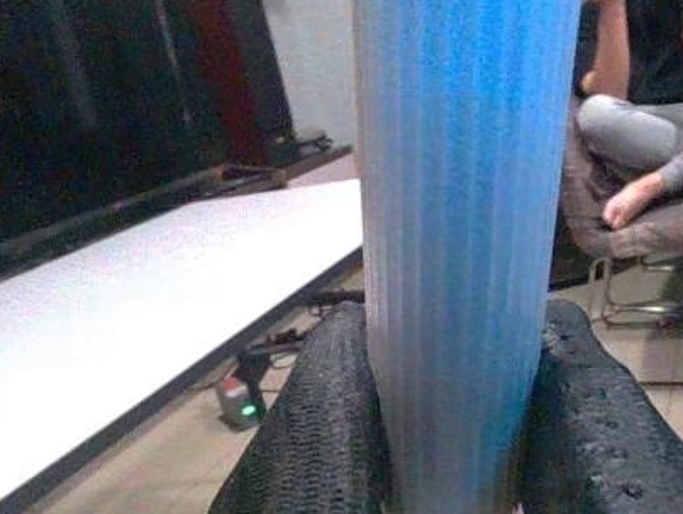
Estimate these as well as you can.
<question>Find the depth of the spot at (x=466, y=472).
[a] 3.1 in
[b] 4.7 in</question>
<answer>[a] 3.1 in</answer>
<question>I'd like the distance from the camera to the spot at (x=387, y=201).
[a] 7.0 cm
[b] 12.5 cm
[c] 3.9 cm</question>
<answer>[a] 7.0 cm</answer>
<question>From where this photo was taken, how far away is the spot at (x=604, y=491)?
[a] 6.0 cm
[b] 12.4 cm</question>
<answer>[a] 6.0 cm</answer>
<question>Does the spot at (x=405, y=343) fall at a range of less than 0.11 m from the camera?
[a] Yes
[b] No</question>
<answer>[a] Yes</answer>
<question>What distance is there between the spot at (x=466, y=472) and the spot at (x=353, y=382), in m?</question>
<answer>0.017 m</answer>
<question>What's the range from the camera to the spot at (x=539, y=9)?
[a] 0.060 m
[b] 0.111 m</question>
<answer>[a] 0.060 m</answer>
